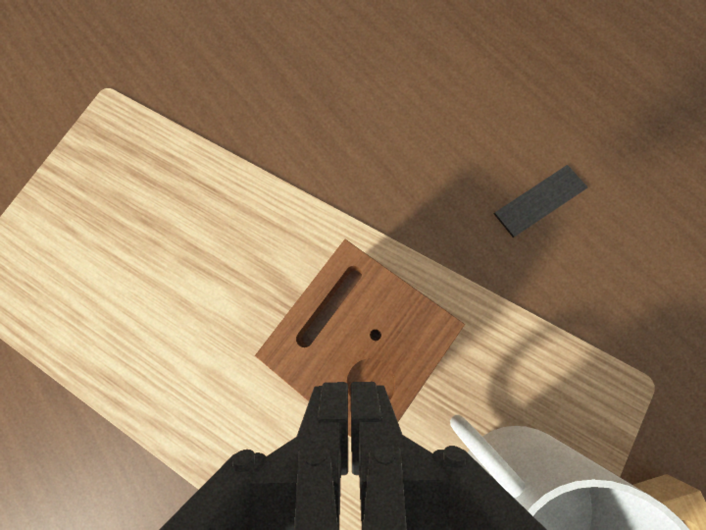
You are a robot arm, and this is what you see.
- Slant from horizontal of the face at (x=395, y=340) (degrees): 0°
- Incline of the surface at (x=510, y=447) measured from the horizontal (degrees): 90°
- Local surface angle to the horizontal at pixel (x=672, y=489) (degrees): 90°
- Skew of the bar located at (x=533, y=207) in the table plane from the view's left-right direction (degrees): 33°
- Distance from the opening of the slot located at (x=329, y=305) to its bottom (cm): 1.7 cm
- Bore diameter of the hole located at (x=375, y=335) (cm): 0.7 cm
